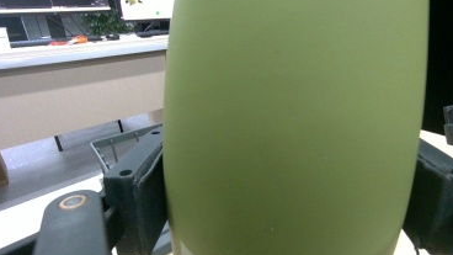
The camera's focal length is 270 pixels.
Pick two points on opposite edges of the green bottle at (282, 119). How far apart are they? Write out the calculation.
True size ≈ 5.9 cm
Opposite edges: (164, 119), (420, 119)
Size in the image = 420 - 164 = 256 px
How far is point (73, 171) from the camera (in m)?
1.604
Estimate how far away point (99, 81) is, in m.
1.369
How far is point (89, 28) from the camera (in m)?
3.127
